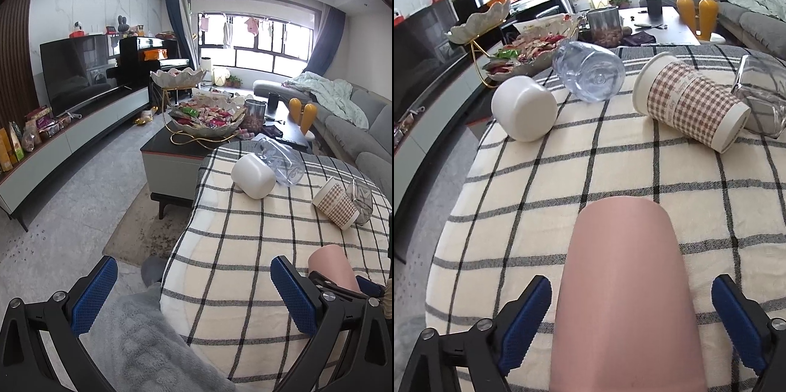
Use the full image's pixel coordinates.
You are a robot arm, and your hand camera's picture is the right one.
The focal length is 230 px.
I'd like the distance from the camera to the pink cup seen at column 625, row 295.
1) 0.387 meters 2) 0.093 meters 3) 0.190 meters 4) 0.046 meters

2

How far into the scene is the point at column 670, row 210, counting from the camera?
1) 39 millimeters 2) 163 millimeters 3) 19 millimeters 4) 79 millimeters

2

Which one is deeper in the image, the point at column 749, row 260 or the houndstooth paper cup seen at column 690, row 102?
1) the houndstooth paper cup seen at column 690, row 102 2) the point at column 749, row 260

1

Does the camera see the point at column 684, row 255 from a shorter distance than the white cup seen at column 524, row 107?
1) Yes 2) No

1

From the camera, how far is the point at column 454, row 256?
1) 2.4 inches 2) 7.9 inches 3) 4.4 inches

2

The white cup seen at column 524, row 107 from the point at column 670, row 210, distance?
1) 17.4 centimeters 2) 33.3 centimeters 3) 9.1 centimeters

1

